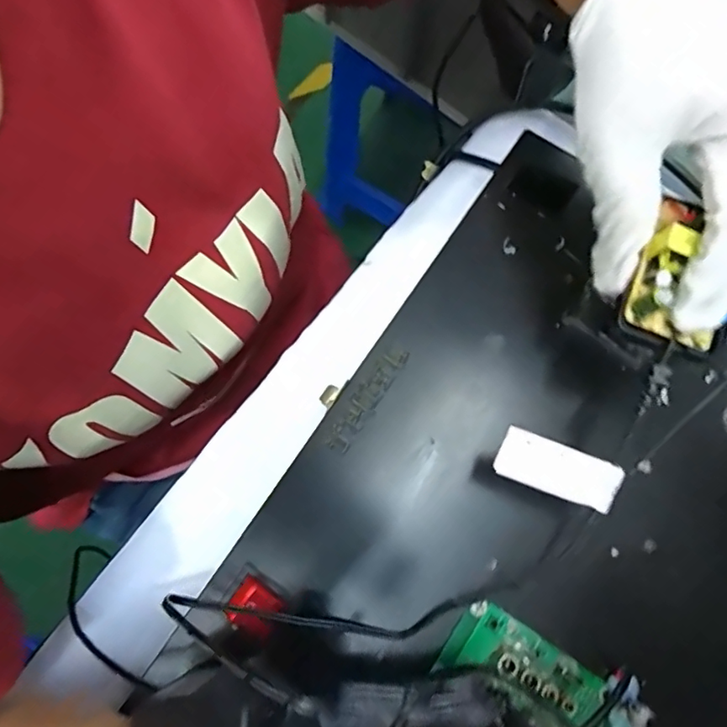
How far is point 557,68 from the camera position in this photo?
29.0 cm

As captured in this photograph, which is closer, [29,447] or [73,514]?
[29,447]

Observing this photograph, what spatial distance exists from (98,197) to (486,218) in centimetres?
18.1

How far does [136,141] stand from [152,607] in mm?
229

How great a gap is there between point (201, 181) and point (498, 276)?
0.151m

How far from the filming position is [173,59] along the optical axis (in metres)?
0.217

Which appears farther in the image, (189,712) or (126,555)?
(126,555)

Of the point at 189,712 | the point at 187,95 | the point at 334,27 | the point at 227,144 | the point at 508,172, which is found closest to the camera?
the point at 189,712

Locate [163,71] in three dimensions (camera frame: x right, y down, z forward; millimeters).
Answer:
(-77, -111, 217)

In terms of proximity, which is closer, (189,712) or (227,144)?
(189,712)

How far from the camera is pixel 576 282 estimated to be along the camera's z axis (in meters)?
0.276

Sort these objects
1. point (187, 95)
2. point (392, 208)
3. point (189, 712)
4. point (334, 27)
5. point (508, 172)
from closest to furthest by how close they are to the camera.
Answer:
1. point (189, 712)
2. point (187, 95)
3. point (508, 172)
4. point (334, 27)
5. point (392, 208)

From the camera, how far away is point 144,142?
0.751ft

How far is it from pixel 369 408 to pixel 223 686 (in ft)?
0.437

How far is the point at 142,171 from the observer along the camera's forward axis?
0.236m

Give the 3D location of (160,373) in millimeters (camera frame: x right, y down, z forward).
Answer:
(-104, 5, 281)

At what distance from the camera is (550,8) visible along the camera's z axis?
27.7 centimetres

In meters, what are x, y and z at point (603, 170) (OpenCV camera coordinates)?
(0.091, -0.073, 0.218)

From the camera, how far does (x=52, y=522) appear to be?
1.460ft

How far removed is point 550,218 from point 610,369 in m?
0.082

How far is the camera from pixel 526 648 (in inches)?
9.15

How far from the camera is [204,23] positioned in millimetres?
221
